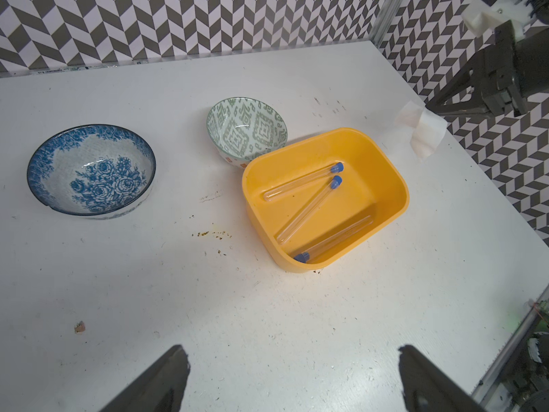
camera depth of the spot at (34,269) (cm): 26
3D dist the spot at (197,153) to the spot at (139,26) (cm): 25
the spot at (76,155) depth from viewpoint (cm): 30
the spot at (76,155) / the spot at (34,269) distance (cm): 13
the spot at (19,156)–the spot at (128,179) distance (cm): 15
viewer distance to the spot at (19,156) (cm): 32
farther from lens, the spot at (433,395) or the spot at (139,26): spot at (139,26)
the spot at (197,153) depth value (cm): 38
